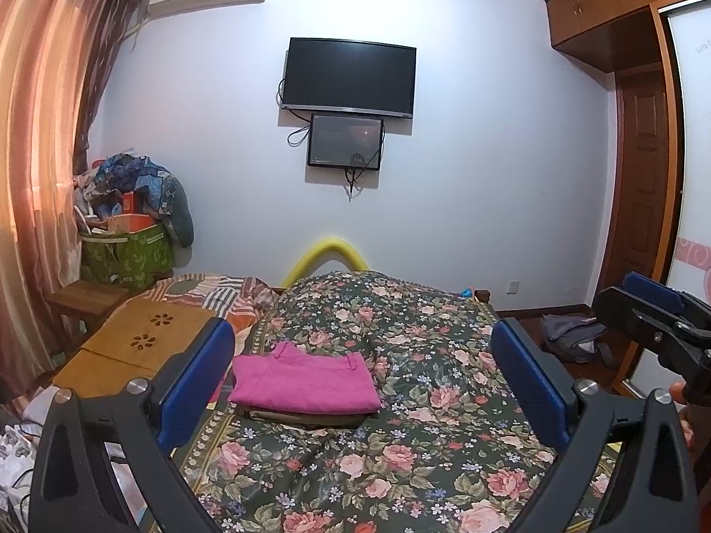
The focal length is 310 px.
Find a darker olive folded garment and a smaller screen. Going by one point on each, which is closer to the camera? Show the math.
Darker olive folded garment: pixel (306, 420), depth: about 45.1 cm
Smaller screen: pixel (345, 141), depth: about 164.2 cm
Comparison: 45.1 < 164.2
Closer to the camera: darker olive folded garment
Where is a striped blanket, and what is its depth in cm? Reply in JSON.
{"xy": [215, 291], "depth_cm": 110.3}
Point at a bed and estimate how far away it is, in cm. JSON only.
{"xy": [412, 488], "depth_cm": 28.8}
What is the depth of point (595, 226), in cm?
201.7
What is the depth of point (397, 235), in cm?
186.2
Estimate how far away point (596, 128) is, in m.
1.859
